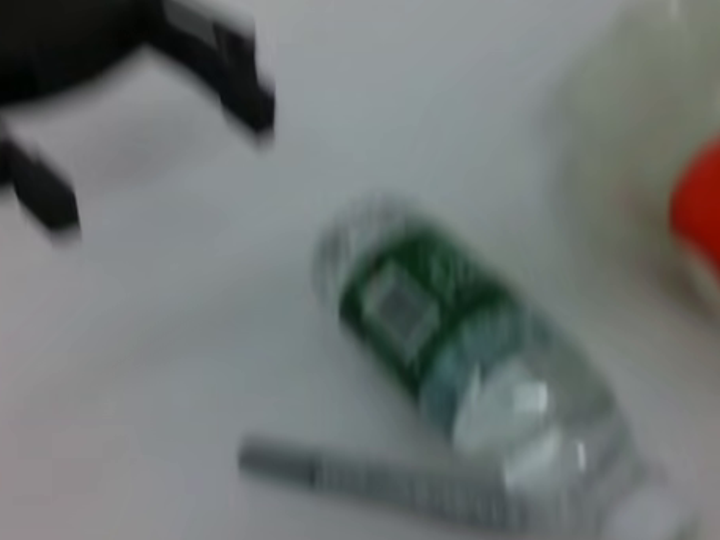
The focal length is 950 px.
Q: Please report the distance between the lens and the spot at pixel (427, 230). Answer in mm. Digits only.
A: 373
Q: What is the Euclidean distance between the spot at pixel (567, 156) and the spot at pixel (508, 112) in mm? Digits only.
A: 46
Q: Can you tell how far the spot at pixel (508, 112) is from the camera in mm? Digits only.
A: 488
